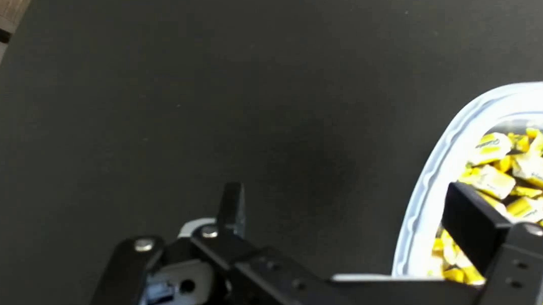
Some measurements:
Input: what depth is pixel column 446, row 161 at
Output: 0.185 m
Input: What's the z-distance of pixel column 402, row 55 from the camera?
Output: 0.239 m
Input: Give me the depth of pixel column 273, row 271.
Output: 0.089 m
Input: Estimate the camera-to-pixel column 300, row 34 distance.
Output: 0.245 m
